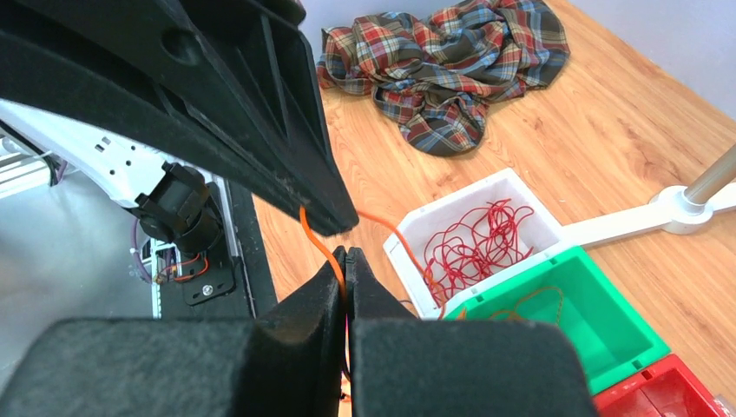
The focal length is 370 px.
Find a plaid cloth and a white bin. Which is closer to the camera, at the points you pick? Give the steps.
Plaid cloth: at (437, 65), depth ≈ 59.8 cm
White bin: at (430, 219), depth ≈ 45.7 cm
Depths: 45.7 < 59.8
Answer: white bin
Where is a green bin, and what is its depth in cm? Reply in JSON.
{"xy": [620, 347], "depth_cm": 38.2}
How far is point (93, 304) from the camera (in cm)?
53.1
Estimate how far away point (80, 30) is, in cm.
8.4
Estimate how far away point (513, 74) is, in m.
0.582
